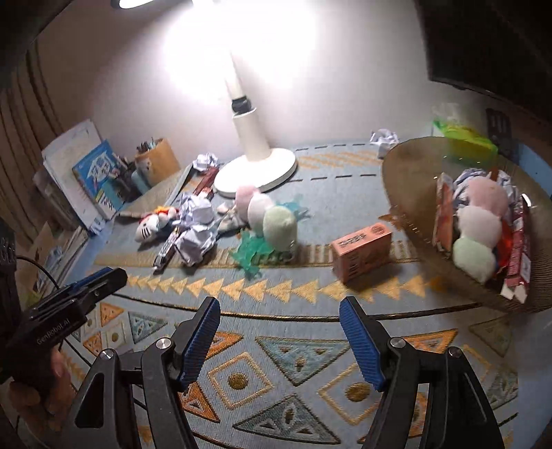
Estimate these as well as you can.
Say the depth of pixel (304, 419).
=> roughly 12.2 centimeters
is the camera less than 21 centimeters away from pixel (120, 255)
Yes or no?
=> no
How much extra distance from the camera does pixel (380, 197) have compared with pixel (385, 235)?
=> roughly 9.4 centimeters
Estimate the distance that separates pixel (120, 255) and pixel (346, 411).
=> roughly 44.1 centimeters
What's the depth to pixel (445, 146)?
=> roughly 21.5 centimeters
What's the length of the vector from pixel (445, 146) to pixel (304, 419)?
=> roughly 37.0 centimeters
